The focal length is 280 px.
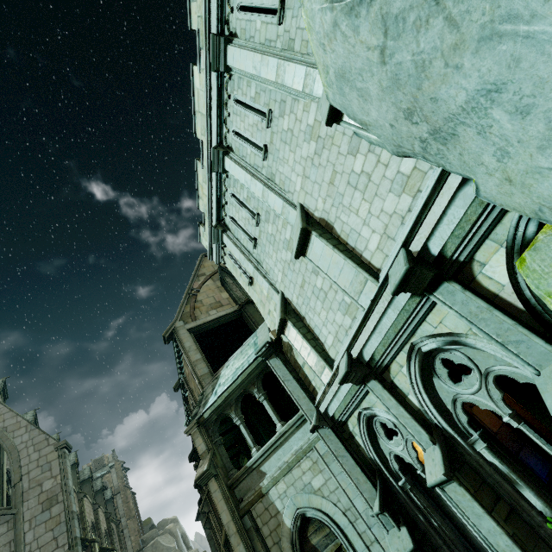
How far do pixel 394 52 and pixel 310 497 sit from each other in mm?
10936

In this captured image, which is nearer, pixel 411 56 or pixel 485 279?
pixel 411 56

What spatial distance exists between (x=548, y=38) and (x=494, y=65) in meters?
0.38

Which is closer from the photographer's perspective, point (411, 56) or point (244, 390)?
point (411, 56)

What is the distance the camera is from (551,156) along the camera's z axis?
2613 mm

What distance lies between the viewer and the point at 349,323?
7.06m

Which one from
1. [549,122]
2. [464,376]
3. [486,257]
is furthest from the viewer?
[464,376]

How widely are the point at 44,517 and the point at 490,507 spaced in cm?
1786

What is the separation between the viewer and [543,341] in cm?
369

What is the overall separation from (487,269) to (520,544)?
4718 millimetres

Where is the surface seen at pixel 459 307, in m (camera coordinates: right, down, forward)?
(2.98, 0.51, 4.48)

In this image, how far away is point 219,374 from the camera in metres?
12.9

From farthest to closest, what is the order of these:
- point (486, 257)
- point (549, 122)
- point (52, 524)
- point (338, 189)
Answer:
point (52, 524), point (338, 189), point (486, 257), point (549, 122)

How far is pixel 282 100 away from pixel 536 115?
619 cm

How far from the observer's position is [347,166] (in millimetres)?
5922

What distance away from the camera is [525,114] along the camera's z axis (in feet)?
8.30

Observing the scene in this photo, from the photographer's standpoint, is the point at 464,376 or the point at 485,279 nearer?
the point at 485,279

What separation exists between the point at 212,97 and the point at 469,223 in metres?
9.58

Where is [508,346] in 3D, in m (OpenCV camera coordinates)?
(3.42, 1.03, 4.06)

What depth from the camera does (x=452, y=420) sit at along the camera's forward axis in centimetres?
575

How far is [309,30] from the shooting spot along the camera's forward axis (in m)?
3.79

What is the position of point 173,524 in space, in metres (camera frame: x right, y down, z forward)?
(-18.30, 44.54, 49.41)

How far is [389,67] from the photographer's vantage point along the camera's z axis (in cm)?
315
